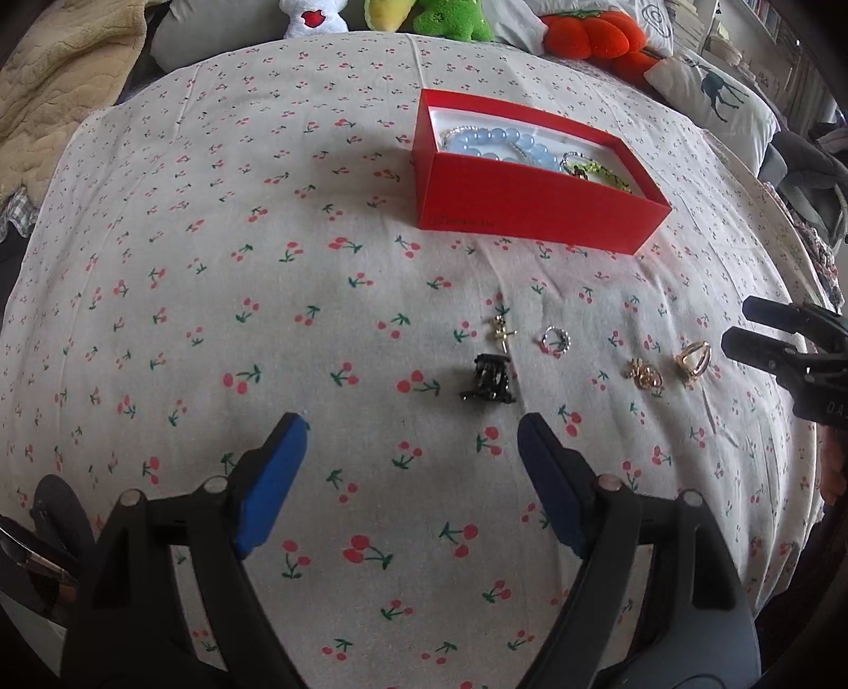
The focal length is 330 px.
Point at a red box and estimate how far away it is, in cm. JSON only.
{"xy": [464, 192], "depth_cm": 16.7}
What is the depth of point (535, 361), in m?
0.155
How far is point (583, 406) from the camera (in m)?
0.145
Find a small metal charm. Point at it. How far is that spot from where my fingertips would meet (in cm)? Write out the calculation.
Where the fingertips would meet: pixel (409, 418), depth ≈ 13.1 cm
Small metal charm: pixel (490, 367), depth ≈ 13.9 cm
Forward = object depth − fingertip depth = 13.9 − 13.1 = 0.8 cm
Right of the fingertips ≈ 3.5 cm
Down from the fingertips ≈ -2.0 cm
Total distance = √(forward² + right² + down²) = √(0.8² + 3.5² + (-2.0)²) = 4.1 cm
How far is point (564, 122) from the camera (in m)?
0.198
